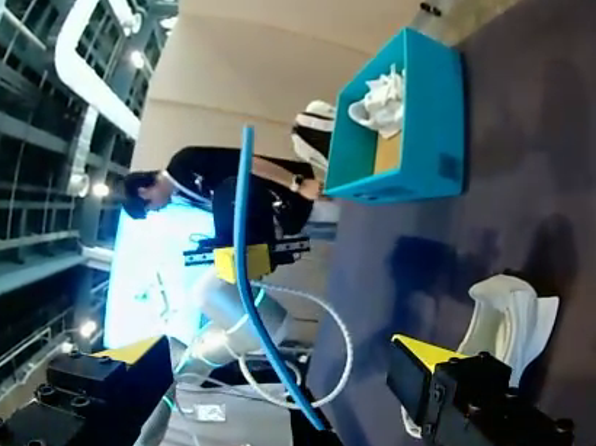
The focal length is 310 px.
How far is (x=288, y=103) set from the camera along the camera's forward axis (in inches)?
83.13

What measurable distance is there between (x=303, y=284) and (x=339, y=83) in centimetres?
155.9

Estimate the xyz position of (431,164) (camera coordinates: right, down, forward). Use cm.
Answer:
(21.8, -9.5, 46.3)

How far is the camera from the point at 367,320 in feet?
2.40

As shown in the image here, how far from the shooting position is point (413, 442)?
0.43 meters

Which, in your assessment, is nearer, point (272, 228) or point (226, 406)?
point (272, 228)

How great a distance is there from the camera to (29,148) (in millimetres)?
3552

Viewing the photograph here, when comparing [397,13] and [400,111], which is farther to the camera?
[397,13]

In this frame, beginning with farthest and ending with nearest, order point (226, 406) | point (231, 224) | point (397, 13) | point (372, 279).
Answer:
point (397, 13) → point (226, 406) → point (372, 279) → point (231, 224)

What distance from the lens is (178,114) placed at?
193.2 centimetres

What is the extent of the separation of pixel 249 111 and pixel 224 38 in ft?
2.11

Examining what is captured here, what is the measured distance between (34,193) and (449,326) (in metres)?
6.05

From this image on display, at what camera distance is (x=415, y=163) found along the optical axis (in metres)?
0.45

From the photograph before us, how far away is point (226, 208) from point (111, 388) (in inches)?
10.96

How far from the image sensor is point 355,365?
2.394ft

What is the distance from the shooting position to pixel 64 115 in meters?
4.17

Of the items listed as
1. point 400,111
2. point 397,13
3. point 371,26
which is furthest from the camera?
point 371,26

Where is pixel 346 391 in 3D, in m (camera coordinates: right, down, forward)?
(0.137, 0.455, 0.734)

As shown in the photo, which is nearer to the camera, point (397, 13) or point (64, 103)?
point (397, 13)

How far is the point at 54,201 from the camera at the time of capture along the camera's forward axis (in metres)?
4.57

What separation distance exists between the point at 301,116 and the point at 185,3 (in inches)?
53.00

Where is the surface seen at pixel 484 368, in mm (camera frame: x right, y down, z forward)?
(55, 41, 69)

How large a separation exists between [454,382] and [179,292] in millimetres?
1941
